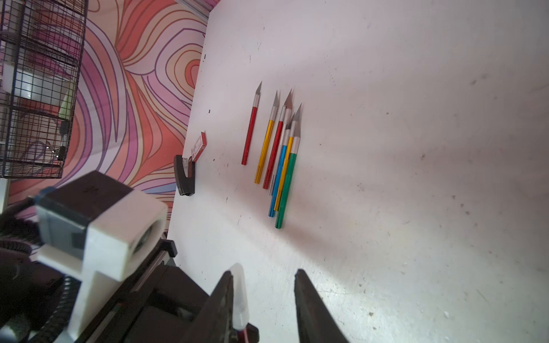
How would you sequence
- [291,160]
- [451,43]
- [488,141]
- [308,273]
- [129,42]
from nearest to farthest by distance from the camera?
[488,141]
[451,43]
[308,273]
[291,160]
[129,42]

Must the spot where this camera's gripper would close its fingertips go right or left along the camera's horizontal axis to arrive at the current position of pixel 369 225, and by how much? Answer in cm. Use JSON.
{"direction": "right", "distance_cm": 9.5}

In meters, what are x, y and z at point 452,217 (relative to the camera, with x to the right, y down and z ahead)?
(0.134, 0.031, 0.136)

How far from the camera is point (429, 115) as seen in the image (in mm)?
155

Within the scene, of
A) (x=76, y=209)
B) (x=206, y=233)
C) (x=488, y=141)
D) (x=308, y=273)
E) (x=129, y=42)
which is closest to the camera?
(x=76, y=209)

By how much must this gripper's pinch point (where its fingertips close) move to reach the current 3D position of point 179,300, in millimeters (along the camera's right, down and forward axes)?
(-62, 35, 42)

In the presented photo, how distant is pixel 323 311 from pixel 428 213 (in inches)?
5.18

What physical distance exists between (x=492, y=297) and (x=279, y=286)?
188 millimetres

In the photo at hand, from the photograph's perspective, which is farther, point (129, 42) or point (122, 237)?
point (129, 42)

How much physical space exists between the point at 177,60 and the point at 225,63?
0.253 m

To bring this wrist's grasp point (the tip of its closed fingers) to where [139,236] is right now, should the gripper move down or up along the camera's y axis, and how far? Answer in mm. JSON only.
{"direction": "up", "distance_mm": 21}

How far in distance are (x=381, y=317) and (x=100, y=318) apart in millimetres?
207

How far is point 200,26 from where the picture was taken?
631 millimetres

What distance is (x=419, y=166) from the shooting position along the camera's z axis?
0.508 feet

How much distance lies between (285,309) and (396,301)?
5.02 inches

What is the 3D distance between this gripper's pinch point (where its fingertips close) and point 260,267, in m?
0.197

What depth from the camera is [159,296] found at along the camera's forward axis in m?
0.138

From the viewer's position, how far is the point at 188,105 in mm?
653

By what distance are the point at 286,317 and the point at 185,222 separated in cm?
37.1

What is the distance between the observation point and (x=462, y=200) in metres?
0.134

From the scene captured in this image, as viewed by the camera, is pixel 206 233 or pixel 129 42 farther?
pixel 129 42

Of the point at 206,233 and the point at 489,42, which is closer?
the point at 489,42

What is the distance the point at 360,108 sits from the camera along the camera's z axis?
198mm

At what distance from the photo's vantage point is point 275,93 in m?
0.305

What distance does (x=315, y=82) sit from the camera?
0.247 m

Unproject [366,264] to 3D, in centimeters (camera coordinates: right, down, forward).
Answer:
(9.2, 7.9, 17.4)

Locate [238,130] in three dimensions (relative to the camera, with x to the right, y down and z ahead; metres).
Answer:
(-0.052, -0.073, 0.372)
